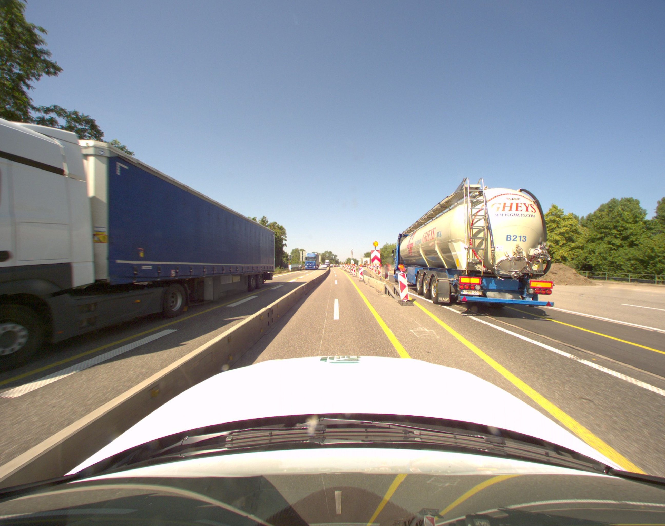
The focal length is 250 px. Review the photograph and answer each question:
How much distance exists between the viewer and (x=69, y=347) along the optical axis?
4.40 m

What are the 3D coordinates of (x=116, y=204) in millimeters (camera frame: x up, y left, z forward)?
(1210, 4760, 5367)

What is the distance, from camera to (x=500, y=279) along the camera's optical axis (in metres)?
7.50

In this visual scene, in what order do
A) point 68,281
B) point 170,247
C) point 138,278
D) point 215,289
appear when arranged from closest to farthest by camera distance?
point 68,281
point 138,278
point 170,247
point 215,289

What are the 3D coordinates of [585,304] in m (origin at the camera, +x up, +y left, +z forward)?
(-1.79, -10.54, 10.58)

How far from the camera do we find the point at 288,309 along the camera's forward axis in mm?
8187

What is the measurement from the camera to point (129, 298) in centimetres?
577

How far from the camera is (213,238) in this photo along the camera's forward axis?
9.46 metres

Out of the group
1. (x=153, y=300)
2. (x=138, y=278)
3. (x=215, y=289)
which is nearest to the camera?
(x=138, y=278)

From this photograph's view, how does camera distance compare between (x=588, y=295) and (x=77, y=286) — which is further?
(x=588, y=295)

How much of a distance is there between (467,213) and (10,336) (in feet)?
30.3

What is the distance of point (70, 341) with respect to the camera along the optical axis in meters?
4.49

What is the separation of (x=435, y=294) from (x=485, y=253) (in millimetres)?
2951

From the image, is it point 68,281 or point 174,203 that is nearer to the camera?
point 68,281

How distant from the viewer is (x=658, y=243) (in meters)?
25.0

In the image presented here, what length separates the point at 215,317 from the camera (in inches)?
287

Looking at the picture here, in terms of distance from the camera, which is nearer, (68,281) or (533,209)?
(68,281)

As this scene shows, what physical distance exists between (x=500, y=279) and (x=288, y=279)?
20000 mm

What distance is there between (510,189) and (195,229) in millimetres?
9426

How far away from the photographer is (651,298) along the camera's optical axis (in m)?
12.1

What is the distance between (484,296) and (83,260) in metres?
8.75

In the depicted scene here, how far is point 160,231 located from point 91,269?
2112 mm

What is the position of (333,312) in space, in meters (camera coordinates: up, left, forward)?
(-1.58, 0.12, 7.76)
